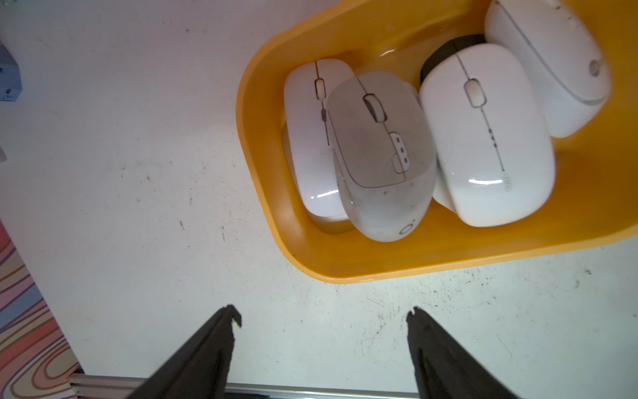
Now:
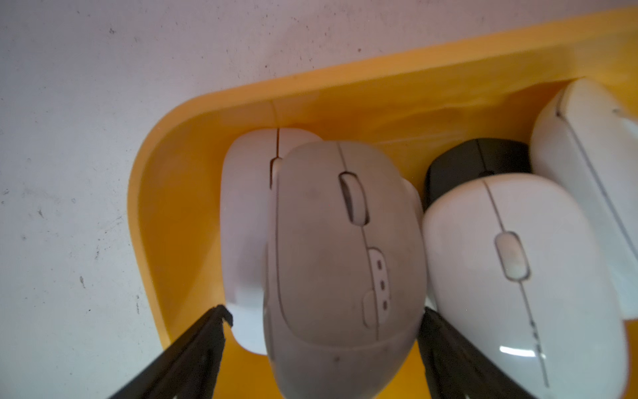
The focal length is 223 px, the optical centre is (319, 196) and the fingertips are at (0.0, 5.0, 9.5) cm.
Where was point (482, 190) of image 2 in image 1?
[454, 58]
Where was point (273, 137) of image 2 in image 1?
[313, 67]
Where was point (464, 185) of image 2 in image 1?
[443, 61]
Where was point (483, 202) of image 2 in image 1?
[454, 65]
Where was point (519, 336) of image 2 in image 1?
[482, 142]
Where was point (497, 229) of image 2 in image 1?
[465, 79]
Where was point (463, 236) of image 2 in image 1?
[444, 90]
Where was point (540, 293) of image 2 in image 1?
[494, 111]
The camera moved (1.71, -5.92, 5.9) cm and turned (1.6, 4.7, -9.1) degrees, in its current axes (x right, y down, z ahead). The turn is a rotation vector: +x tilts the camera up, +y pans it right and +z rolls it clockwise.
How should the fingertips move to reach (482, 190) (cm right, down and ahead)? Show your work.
Same point in image 1: (454, 58)
Lens distortion: small, but non-square pixels can throw off triangulation
Depth by eye ~ 8.6 cm
Right of the camera = (x - centre x) * depth / focal length = (482 - 319) * 8.6 / 223 = 6.3 cm
Down from the camera = (y - centre y) * depth / focal length = (190 - 196) * 8.6 / 223 = -0.2 cm
Offset = (right, down, depth) - fingertips = (6.3, -0.2, 8.6) - (0.0, 5.0, 9.5) = (6.3, -5.2, -0.9) cm
If I closed now, would that point be between the fingertips? no
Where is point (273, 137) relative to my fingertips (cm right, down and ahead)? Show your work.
Same point in image 1: (313, 67)
Lens distortion: small, but non-square pixels can throw off triangulation
Depth by eye ~ 10.4 cm
Right of the camera ~ -2.1 cm
Down from the camera ~ -2.5 cm
Offset = (right, down, depth) - fingertips = (-2.1, -2.5, 10.4) - (0.0, 5.0, 9.5) = (-2.1, -7.5, 0.9) cm
If I closed now, would that point be between the fingertips? no
